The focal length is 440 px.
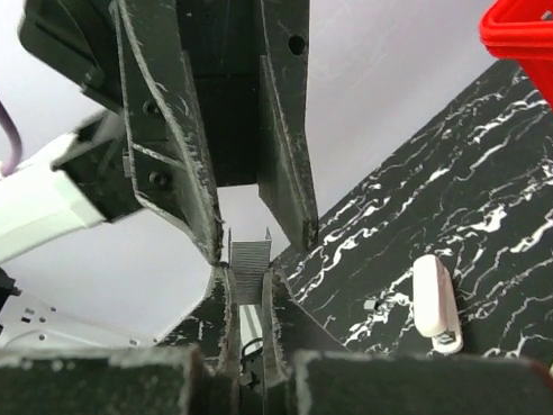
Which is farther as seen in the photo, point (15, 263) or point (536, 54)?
point (15, 263)

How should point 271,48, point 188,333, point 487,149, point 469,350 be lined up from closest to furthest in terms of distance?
point 188,333 → point 271,48 → point 469,350 → point 487,149

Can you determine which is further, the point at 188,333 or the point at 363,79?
the point at 363,79

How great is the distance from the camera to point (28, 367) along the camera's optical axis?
0.032 m

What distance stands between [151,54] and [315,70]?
55.4cm

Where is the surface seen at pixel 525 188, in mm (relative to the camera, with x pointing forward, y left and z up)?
(517, -288, 22)

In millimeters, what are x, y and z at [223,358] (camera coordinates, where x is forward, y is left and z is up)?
(79, 10, -27)

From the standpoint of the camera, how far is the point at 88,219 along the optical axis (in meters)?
0.306

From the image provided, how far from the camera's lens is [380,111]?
72.9 centimetres

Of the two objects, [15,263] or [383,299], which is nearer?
[383,299]

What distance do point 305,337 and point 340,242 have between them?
595 millimetres

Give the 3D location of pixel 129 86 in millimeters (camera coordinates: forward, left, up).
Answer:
(157, 53, 44)

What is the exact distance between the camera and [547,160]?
0.522 metres

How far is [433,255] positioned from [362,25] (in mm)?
366

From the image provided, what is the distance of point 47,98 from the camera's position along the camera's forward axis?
0.607 meters

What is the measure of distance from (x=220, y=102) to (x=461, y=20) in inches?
25.03

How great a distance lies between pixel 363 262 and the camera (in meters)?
0.614

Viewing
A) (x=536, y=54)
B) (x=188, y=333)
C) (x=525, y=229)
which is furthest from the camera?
(x=525, y=229)

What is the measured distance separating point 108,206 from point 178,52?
17.6 centimetres

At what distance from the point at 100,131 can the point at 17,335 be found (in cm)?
23.7

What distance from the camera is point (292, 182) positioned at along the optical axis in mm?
162

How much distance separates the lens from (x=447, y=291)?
1.531 feet

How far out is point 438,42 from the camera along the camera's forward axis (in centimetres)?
70.0
